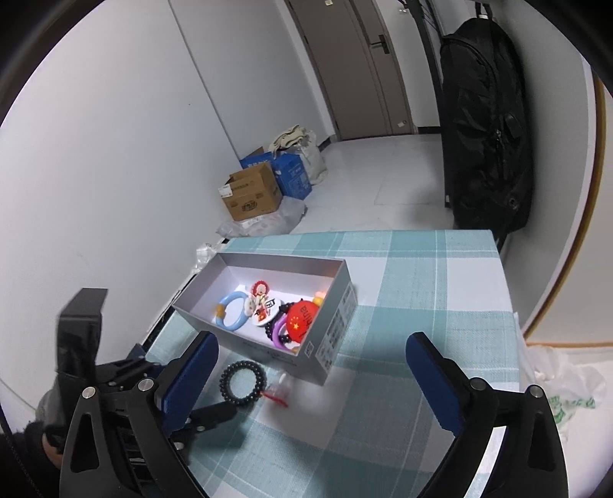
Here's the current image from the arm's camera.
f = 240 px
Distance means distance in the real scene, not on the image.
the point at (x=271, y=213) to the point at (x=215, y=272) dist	922 mm.
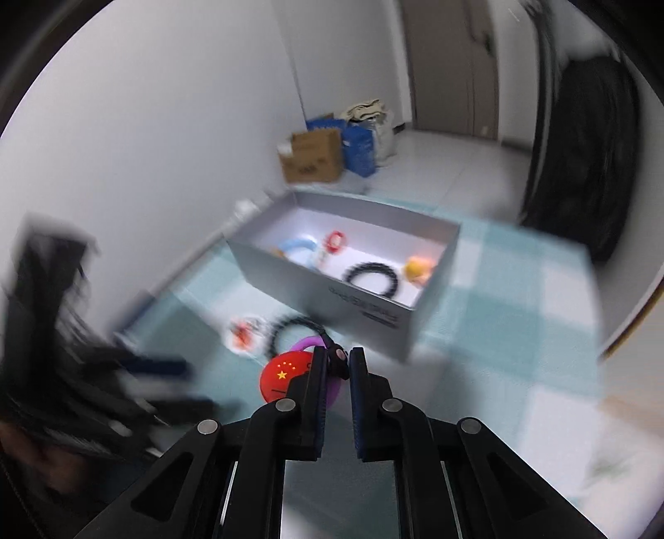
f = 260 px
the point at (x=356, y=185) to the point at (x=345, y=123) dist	341 mm.
